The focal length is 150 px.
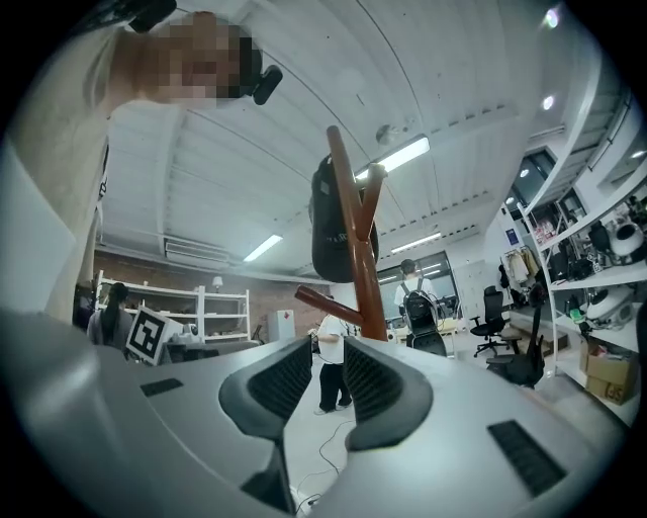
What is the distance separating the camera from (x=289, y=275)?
4885 mm

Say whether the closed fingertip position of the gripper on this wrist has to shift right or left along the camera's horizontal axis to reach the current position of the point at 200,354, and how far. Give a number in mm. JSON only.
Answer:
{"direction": "left", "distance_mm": 155}

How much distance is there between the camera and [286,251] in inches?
142.79

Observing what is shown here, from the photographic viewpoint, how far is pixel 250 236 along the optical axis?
9.155 feet

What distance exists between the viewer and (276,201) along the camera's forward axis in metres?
2.07

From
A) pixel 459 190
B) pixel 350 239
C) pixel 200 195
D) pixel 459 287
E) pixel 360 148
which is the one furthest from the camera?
pixel 459 287

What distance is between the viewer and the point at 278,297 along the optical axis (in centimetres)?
442.7

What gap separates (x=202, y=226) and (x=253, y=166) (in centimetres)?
161.5

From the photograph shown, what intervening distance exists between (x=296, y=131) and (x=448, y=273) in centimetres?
521.6

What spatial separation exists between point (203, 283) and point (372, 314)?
13.721 feet

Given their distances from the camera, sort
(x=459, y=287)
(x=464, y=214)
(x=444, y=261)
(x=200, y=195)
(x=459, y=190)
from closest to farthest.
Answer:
1. (x=200, y=195)
2. (x=459, y=190)
3. (x=464, y=214)
4. (x=459, y=287)
5. (x=444, y=261)

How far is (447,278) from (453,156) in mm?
3820

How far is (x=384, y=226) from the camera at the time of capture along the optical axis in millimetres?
3114

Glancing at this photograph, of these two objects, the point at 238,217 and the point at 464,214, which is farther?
the point at 464,214

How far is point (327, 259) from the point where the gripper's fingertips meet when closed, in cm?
14.9

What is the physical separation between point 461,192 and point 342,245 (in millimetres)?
3348

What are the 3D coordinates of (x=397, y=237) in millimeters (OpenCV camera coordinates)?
(1599, -569, 3300)

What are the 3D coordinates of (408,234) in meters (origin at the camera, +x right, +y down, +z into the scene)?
(1.821, -0.627, 3.174)

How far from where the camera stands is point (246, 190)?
1.76 metres

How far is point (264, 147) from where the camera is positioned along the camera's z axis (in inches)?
50.15

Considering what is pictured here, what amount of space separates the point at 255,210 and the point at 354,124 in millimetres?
1788

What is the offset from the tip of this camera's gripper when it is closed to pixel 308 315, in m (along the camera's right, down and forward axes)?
(-0.673, 1.796, 4.967)

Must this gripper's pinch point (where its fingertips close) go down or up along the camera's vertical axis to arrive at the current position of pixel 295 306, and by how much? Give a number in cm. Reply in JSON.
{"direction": "down", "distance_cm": 139.3}

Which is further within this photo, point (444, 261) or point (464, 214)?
point (444, 261)

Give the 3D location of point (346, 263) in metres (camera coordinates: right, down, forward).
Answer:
(0.029, 0.003, 0.250)

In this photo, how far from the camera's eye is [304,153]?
142.4 centimetres
